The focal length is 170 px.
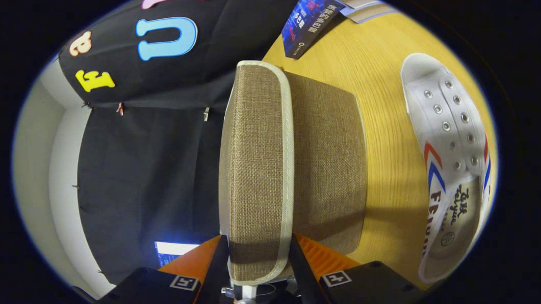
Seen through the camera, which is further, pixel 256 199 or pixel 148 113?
pixel 148 113

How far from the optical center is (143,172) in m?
0.959

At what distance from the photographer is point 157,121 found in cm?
105.5

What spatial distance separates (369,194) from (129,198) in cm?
141.0

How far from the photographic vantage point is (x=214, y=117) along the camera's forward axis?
1178 millimetres

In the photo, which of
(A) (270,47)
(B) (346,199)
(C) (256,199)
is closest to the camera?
(C) (256,199)

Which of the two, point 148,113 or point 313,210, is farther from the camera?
point 148,113

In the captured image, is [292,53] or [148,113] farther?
[148,113]

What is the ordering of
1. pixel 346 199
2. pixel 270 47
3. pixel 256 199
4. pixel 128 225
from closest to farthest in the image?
pixel 256 199 < pixel 346 199 < pixel 270 47 < pixel 128 225

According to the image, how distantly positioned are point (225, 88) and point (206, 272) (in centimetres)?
115.2

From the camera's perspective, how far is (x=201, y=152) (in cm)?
110.7

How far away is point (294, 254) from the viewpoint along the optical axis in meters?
0.101

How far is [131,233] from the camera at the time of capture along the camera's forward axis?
800 mm

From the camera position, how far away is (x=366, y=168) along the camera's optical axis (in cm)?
20.1

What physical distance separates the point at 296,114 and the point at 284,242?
13.4 cm

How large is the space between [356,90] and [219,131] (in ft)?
3.505

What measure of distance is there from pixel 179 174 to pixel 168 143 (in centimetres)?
28.4

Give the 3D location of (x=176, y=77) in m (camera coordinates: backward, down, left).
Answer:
(-0.817, -0.547, 0.555)

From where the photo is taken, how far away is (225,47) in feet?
2.090

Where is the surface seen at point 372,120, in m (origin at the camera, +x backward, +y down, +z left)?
(-0.202, -0.054, -0.145)

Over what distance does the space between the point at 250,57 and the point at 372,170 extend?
83.7 cm

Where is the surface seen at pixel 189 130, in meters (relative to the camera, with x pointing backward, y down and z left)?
(-1.113, -0.192, 0.579)

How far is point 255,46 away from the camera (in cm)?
64.3
